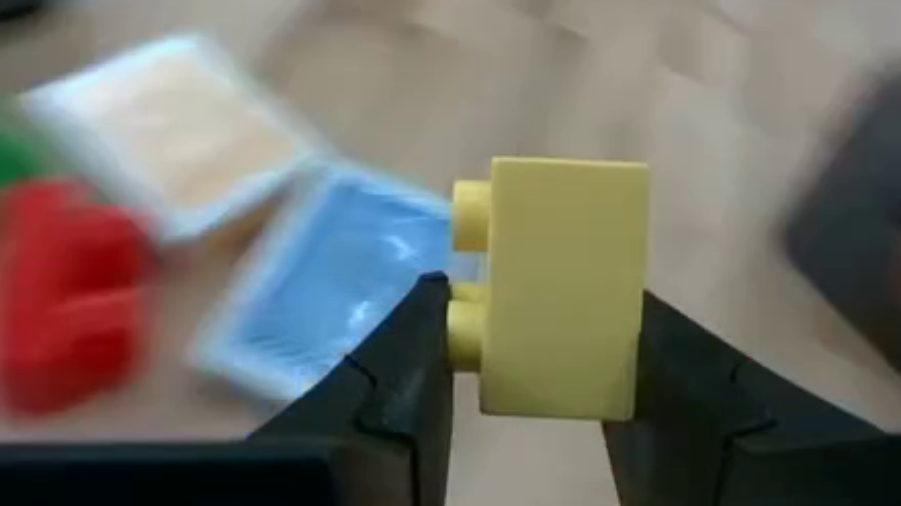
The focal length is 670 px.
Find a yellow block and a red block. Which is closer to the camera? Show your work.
Yellow block: at (551, 320), depth ≈ 8.6 cm
Red block: at (70, 250), depth ≈ 19.5 cm
Compare the depths: 8.6 < 19.5
Closer: yellow block
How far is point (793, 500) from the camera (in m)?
0.049
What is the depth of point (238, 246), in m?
0.238
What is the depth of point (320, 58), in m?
0.315
